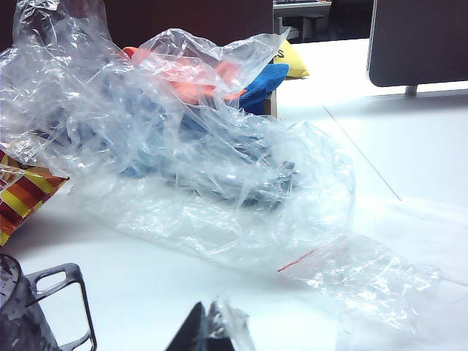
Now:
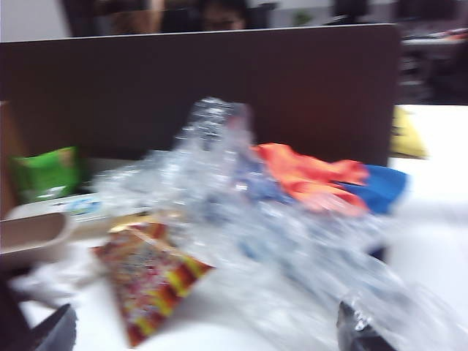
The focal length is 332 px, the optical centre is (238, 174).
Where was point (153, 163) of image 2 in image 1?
out of view
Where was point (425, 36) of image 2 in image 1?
[302, 1]
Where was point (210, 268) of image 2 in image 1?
[65, 181]
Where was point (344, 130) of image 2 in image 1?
[217, 37]
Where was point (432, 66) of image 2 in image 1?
[311, 27]
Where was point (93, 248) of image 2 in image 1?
out of view
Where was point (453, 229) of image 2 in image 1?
[333, 121]
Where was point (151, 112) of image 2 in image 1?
out of view
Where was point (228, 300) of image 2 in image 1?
[96, 216]
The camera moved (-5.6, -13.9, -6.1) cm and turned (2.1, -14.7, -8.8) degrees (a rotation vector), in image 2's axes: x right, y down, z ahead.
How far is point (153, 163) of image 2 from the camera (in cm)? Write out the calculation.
Same point in image 1: out of view, so can't triangulate
Depth ≈ 62.4 cm
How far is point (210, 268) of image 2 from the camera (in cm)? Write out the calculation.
Same point in image 1: (65, 181)
Lens distortion: small
Without the rotation = (65, 181) rotated by (-2.1, 14.7, 8.8) degrees = (162, 174)
Shift in y = 174 - 268 = -94 px
Pixels from centre = 174 - 174 = 0 px
Depth = (focal length * move down - pixels from centre * move ahead) / shift = (332 * (-13.9) - 0 * (-6.1)) / (-94) = (-4614.8 - 0) / (-94) = -4614.8 / (-94) = 49.1 cm
